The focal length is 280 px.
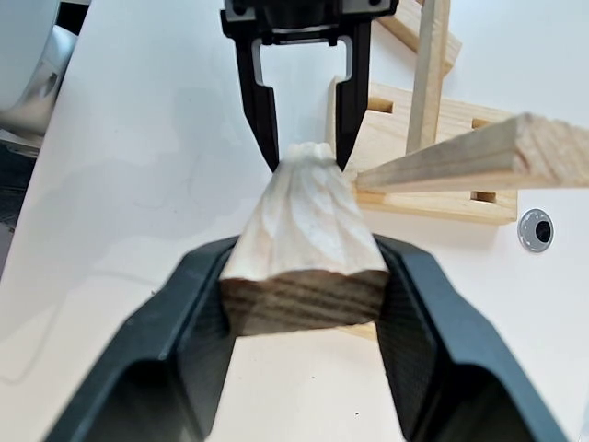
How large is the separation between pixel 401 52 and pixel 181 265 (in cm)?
38.3

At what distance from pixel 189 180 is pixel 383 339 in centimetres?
25.8

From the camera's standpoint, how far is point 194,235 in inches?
10.99

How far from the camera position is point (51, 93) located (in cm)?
25.9

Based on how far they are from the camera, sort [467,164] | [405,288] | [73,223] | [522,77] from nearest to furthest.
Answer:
1. [405,288]
2. [467,164]
3. [73,223]
4. [522,77]

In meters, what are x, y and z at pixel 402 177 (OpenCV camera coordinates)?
(0.062, -0.034, 0.167)

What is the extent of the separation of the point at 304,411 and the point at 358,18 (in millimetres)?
328

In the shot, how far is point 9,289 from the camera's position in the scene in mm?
244

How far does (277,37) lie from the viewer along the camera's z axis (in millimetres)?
151

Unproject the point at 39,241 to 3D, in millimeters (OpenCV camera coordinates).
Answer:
(-234, 7, 251)

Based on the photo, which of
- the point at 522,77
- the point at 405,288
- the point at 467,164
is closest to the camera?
the point at 405,288

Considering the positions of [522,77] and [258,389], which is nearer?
[258,389]

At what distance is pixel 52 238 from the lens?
0.253m

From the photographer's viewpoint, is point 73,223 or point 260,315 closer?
point 260,315

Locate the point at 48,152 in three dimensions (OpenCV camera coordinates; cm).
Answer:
(-23.0, -7.5, 25.5)

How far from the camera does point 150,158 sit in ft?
0.899

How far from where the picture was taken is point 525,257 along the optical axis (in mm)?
358

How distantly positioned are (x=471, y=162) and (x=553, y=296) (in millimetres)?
394

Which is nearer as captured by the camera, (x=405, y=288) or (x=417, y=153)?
(x=405, y=288)

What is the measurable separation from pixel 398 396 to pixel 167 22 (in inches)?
14.52

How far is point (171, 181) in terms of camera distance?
10.91 inches

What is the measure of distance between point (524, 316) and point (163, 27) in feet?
1.742

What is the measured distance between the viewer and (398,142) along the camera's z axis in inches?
11.88
